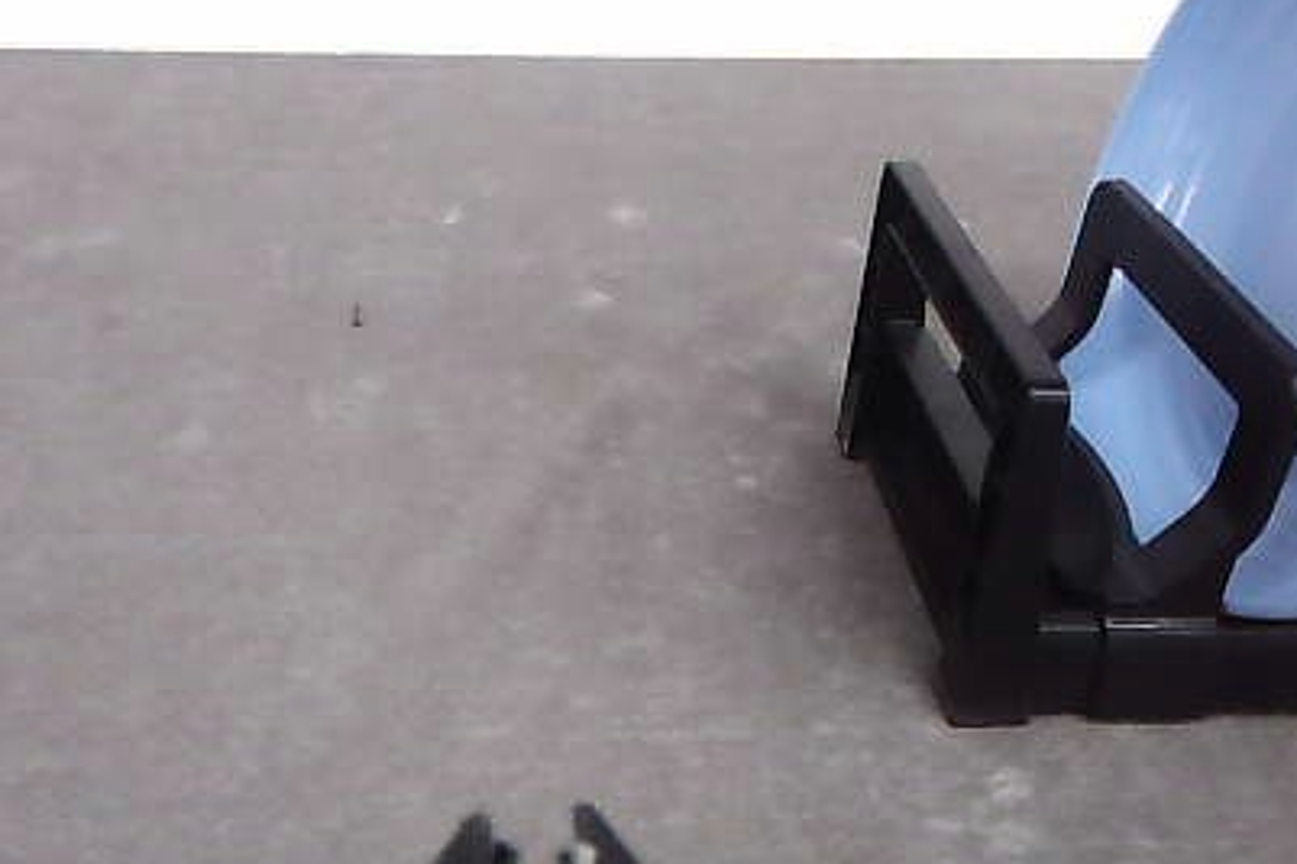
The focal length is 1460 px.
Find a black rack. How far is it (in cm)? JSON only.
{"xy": [1062, 613], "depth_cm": 30.8}
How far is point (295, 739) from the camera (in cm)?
30.2
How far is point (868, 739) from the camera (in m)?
0.305
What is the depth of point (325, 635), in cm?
33.1
